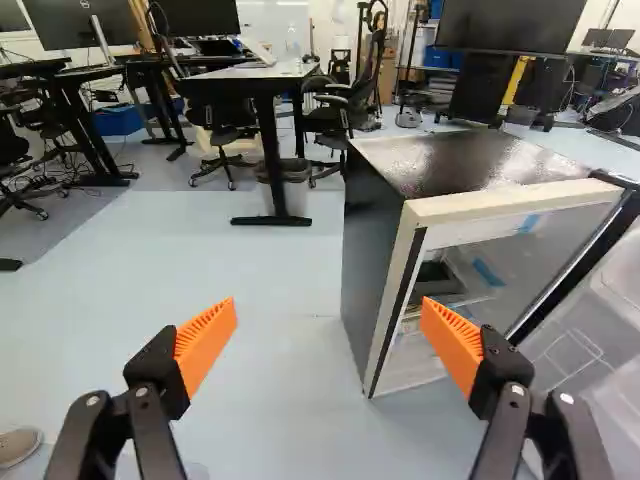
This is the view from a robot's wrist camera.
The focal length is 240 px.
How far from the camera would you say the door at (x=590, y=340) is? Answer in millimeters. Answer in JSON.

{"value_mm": 492}

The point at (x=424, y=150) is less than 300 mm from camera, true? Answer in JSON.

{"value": false}

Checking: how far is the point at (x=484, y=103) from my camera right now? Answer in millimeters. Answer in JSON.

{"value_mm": 3387}

